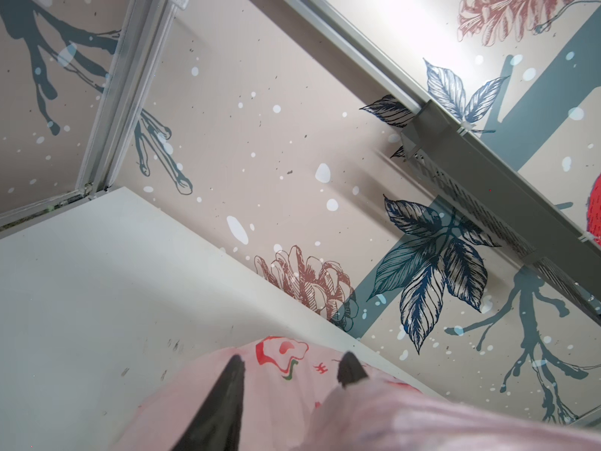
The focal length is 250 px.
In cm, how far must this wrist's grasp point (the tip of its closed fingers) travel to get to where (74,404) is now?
26.8

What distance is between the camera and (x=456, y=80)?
41.4cm

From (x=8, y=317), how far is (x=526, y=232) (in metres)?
0.579

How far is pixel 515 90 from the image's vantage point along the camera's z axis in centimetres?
41.6

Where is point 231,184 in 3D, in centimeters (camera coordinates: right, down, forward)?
(-13.6, -7.5, 48.9)

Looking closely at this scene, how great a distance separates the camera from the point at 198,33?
0.395 m

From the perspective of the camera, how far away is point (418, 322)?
0.592 meters

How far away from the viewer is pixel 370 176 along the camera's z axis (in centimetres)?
47.6

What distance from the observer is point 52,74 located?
305 mm

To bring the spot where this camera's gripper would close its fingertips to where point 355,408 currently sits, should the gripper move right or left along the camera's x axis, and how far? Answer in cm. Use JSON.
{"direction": "right", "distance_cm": 2.1}

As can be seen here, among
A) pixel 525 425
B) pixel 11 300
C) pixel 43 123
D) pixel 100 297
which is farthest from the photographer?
pixel 43 123

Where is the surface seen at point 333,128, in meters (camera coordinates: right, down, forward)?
(0.057, -0.160, 0.446)

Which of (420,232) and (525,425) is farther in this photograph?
(420,232)

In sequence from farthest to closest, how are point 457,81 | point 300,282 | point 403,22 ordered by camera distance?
point 300,282
point 457,81
point 403,22

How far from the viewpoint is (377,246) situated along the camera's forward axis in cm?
52.9

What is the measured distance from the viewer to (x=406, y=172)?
0.472 m

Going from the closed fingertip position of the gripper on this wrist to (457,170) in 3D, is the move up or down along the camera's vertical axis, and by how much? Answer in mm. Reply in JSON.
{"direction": "up", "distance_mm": 109}

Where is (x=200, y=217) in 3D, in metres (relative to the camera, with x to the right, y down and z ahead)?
(-0.208, -0.017, 0.513)

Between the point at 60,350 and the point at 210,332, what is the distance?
0.166m

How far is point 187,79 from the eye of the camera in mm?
421

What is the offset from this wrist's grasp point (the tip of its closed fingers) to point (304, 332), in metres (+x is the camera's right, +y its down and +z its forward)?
(0.011, 0.145, 0.402)

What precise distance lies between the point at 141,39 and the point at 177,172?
20.3 cm

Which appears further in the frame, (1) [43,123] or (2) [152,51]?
(2) [152,51]

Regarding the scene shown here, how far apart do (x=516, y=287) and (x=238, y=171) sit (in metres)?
0.613

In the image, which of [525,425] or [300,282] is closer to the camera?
[525,425]

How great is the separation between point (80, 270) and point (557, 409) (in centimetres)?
104.2

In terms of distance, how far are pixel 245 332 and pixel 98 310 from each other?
202mm
